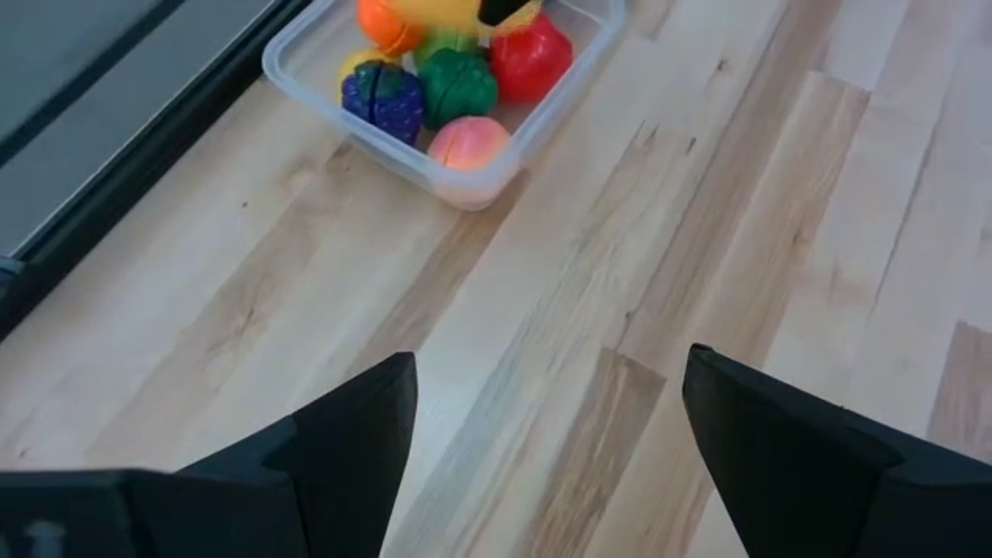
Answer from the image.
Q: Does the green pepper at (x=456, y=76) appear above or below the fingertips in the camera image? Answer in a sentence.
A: The green pepper at (x=456, y=76) appears above the fingertips in the camera image.
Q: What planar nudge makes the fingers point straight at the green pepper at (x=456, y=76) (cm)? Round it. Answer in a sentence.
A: Centering the claw on the green pepper at (x=456, y=76) means moving it 4 cm to the left and 7 cm up.
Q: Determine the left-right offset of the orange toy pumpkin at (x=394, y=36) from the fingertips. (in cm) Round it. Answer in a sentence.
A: The arm's lateral step to align the jaws with the orange toy pumpkin at (x=394, y=36) is 8 cm to the left.
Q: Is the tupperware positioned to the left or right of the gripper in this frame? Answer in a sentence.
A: To reach the tupperware, the hand has to go left.
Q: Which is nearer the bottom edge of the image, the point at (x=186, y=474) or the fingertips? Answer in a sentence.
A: The point at (x=186, y=474) is nearer the bottom of the image than the fingertips.
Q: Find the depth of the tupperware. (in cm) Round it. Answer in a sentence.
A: Looking through the camera, the tupperware is about 31 cm away.
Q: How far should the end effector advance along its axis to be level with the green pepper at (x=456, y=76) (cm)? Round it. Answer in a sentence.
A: Along the tool axis, the green pepper at (x=456, y=76) sits beyond the tool tip by 23 cm.
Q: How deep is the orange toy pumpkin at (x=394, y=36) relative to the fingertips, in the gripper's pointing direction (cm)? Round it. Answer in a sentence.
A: In the gripper's forward direction, the gap from the tips to the orange toy pumpkin at (x=394, y=36) measures 25 cm.
